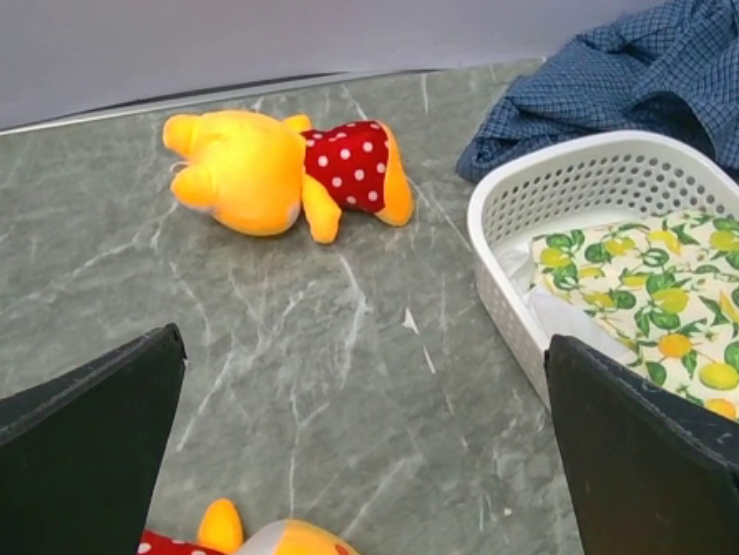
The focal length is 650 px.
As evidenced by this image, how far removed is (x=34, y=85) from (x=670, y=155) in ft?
1.852

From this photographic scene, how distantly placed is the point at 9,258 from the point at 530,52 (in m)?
0.579

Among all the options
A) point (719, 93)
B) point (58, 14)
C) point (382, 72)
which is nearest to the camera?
point (58, 14)

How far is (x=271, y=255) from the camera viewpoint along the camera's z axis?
1.795ft

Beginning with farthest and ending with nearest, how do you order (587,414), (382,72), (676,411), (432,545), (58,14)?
(382,72) > (58,14) > (432,545) > (587,414) > (676,411)

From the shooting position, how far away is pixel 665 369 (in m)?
0.439

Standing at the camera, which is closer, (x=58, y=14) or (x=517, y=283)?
(x=517, y=283)

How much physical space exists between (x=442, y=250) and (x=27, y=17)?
0.394 m

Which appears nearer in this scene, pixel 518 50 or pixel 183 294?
pixel 183 294

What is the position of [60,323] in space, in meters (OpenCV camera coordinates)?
(-0.233, 0.034, 0.496)

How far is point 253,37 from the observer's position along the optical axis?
0.625 metres

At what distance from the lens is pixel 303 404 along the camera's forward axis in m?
0.476

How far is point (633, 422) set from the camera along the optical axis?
95mm

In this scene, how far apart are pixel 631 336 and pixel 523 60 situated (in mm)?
397

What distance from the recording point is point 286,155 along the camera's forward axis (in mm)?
513

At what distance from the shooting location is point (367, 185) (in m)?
0.530

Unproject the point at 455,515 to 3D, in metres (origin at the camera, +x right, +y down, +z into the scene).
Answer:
(0.059, 0.162, 0.440)

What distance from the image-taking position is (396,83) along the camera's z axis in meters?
0.685

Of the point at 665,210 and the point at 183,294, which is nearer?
the point at 183,294

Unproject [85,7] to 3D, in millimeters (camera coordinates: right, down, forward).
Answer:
(-237, -226, 545)

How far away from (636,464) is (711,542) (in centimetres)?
2.2

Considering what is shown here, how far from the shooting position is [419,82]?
69.0cm

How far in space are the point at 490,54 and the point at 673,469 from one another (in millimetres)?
713
